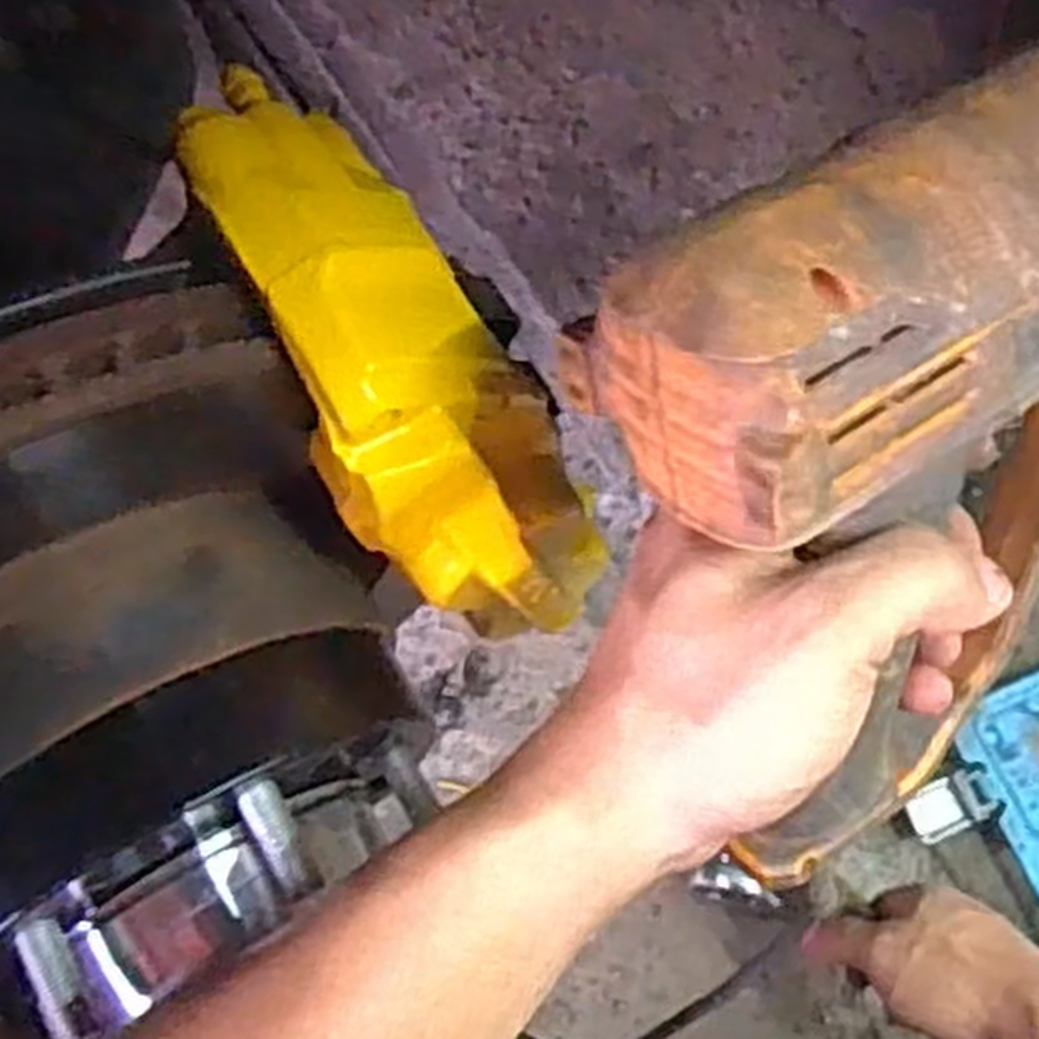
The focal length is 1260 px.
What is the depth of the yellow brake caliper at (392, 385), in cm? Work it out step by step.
Endpoints: (248, 68), (530, 629)
Actual size ≈ 18.2 cm
Size in pixels = √((530 - 248)² + (629 - 68)²) = 628 px
Distance from the camera = focal length × actual size / size in pixels = 1260 × 18.2 / 628 = 36.5 cm
